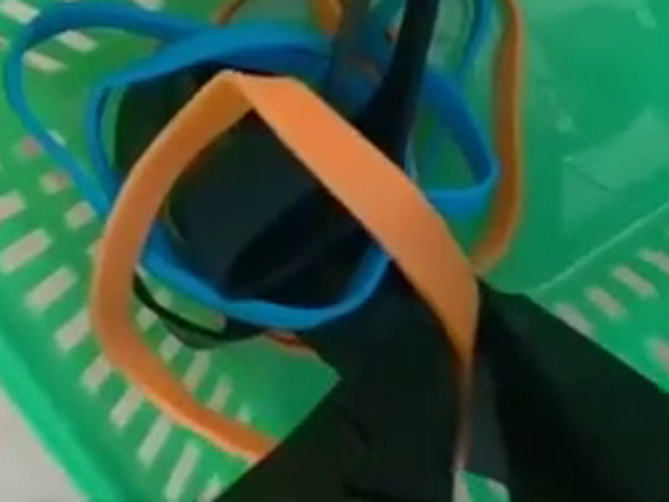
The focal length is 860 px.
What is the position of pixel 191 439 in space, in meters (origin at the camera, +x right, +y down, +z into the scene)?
(-0.023, 0.030, 0.145)

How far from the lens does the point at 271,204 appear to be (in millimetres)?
127

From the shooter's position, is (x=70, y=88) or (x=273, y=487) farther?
(x=70, y=88)

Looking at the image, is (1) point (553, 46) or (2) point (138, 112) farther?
(1) point (553, 46)

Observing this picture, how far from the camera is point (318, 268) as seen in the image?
5.23 inches

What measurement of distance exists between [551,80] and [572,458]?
11.2 cm

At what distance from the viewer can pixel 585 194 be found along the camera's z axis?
0.575 feet

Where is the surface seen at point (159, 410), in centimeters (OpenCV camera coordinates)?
(-2.7, 2.5, 13.9)

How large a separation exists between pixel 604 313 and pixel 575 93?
1.77 inches

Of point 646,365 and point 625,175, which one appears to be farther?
point 625,175

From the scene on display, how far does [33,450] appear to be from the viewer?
18.2 cm

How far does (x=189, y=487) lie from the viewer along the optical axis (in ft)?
0.45

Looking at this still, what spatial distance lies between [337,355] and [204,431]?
2.4 centimetres

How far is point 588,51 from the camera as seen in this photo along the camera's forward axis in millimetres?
170

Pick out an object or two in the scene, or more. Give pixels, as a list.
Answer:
- orange rubber band (350, 188)

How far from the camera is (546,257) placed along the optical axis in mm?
177

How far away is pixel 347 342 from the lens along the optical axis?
0.14m

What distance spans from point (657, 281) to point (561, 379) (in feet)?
0.30
